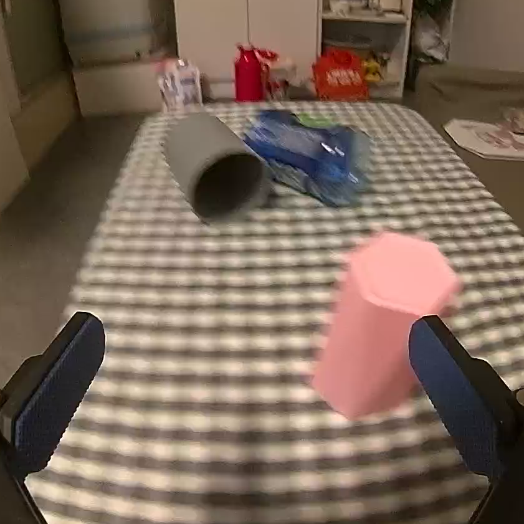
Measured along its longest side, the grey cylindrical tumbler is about 4 in.
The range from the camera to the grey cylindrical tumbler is 14 in.
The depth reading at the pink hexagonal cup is 6 in.
